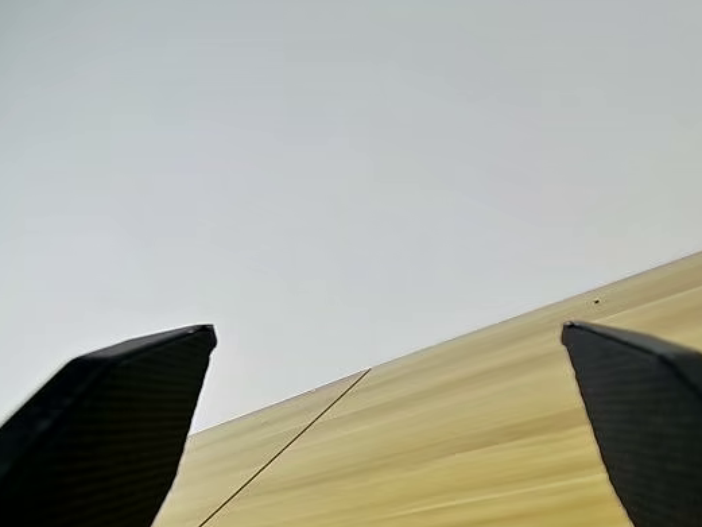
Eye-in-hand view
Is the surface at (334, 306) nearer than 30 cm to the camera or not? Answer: nope
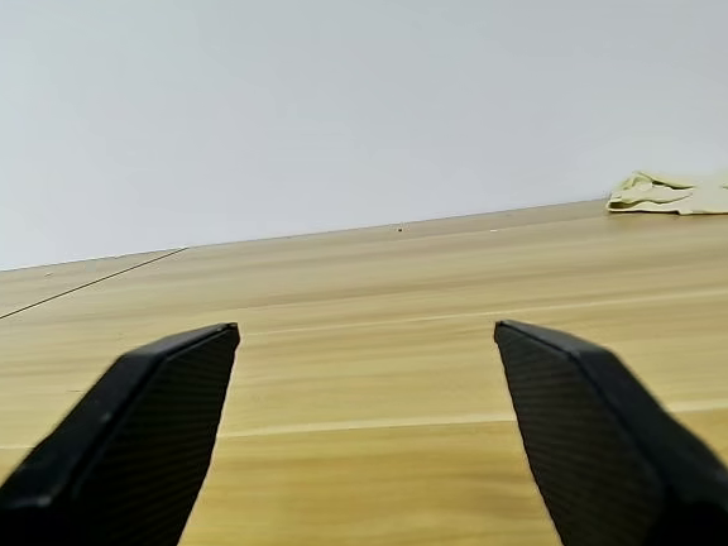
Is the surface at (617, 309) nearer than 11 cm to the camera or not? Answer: nope
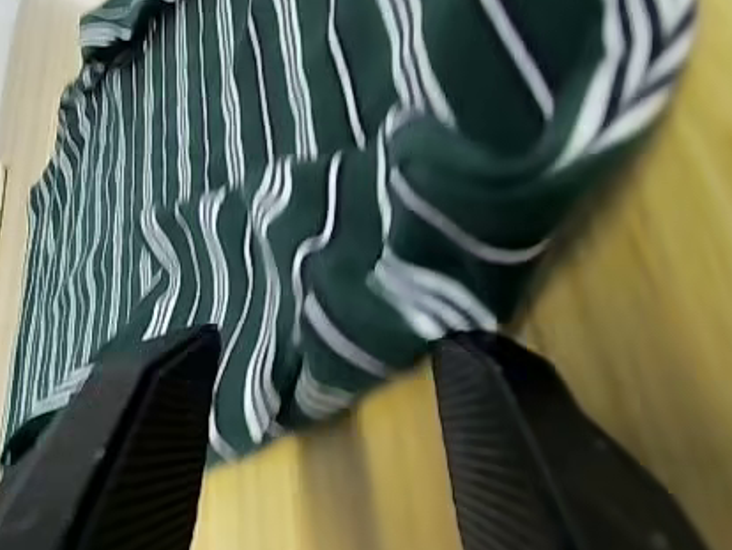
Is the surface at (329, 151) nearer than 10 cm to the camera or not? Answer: nope
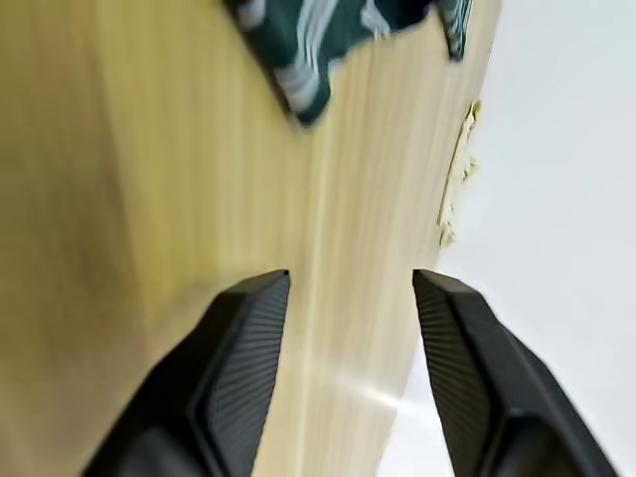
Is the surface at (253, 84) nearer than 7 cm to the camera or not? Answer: nope
